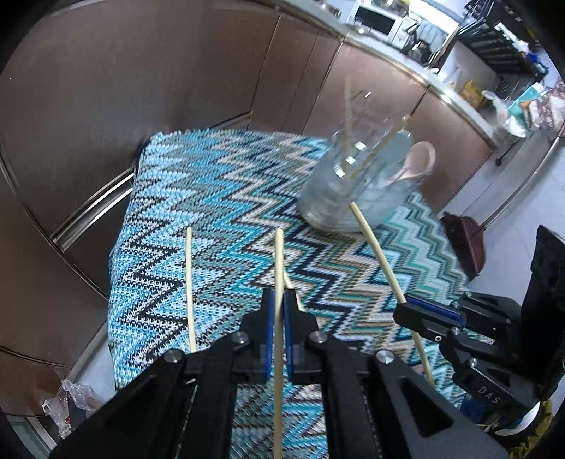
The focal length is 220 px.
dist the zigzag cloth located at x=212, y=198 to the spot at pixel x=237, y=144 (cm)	13
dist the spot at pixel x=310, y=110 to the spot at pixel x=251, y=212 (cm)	97
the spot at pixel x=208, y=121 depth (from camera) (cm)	41
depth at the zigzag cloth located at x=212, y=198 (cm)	27
